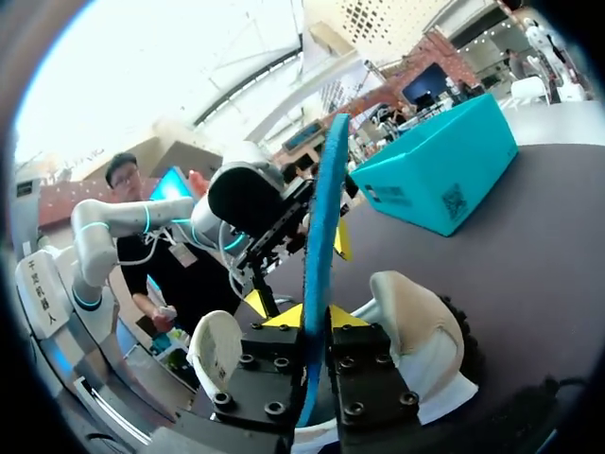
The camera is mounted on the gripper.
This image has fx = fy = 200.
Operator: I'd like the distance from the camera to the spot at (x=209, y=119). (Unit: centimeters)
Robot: The camera is 589.2 centimeters from the spot at (x=209, y=119).
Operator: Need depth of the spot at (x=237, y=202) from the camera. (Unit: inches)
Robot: Depth: 8.3 inches.
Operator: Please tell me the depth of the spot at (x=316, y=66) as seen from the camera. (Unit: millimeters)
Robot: 5245 millimeters, roughly.
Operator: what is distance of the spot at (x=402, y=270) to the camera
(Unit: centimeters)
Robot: Around 28.3 centimeters.
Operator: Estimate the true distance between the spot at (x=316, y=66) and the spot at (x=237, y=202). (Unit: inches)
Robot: Best guess: 303.3 inches.
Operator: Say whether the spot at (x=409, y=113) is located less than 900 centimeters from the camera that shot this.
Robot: Yes
